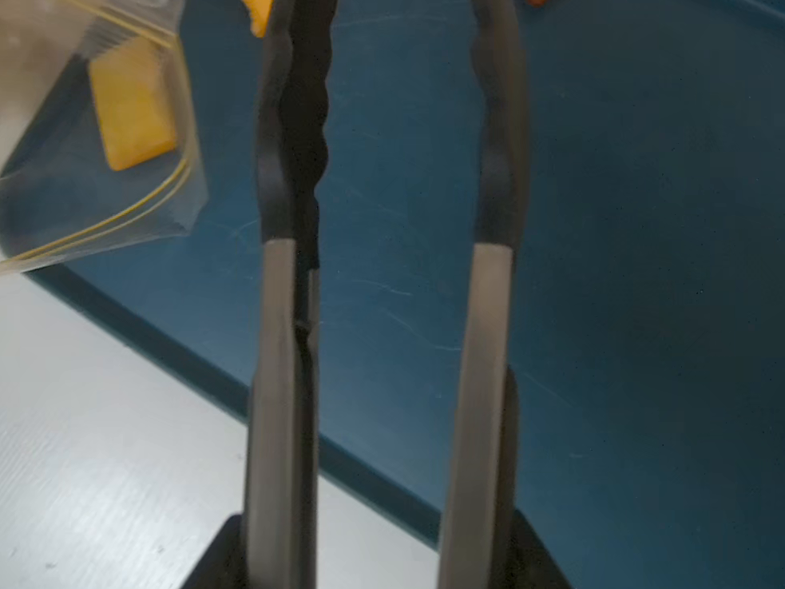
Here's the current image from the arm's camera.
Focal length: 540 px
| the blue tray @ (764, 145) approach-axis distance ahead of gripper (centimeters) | 16 |
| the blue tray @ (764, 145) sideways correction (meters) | right by 0.17 |
